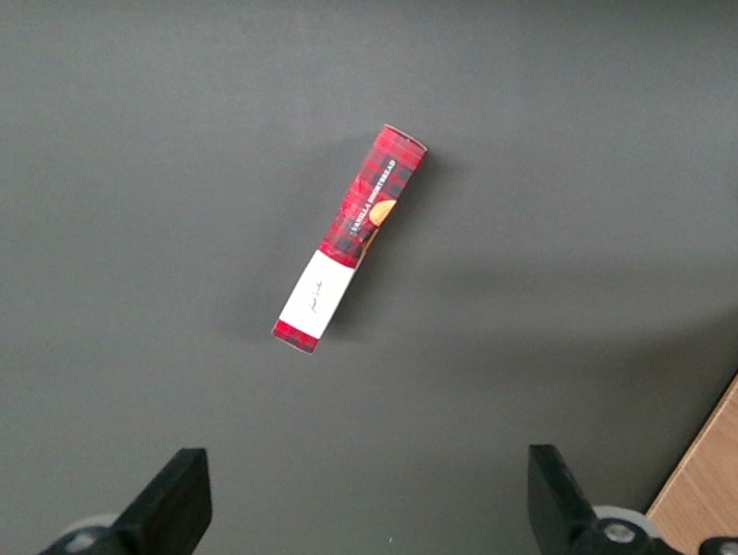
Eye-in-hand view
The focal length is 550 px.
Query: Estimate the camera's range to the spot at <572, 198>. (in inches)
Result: 20.9 in or so.
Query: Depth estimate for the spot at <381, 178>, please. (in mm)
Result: Its depth is about 459 mm.
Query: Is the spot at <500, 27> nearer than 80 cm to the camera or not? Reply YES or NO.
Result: YES
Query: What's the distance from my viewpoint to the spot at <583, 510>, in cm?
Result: The depth is 10.6 cm.
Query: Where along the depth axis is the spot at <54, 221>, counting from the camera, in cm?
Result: It's roughly 56.7 cm from the lens.
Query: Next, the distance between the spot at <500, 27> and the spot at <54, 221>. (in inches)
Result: They're about 18.7 in apart.
